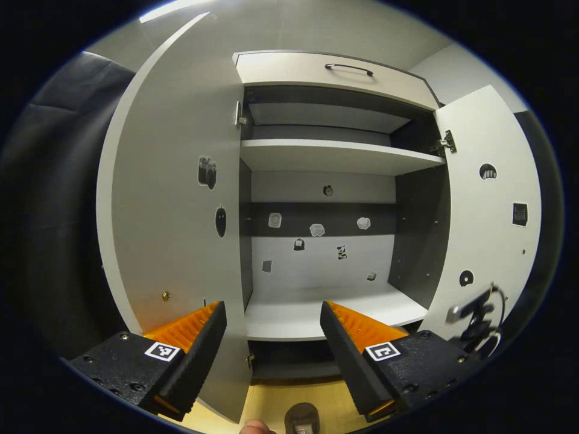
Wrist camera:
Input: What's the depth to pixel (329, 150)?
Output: ~0.359 metres
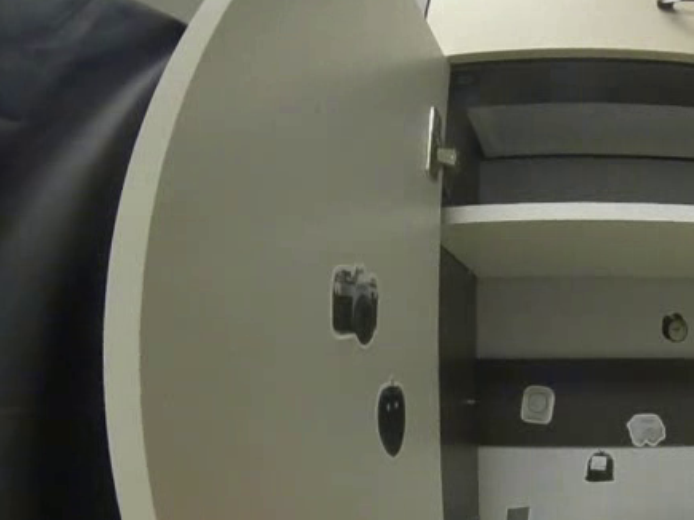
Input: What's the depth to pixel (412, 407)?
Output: ~0.271 metres
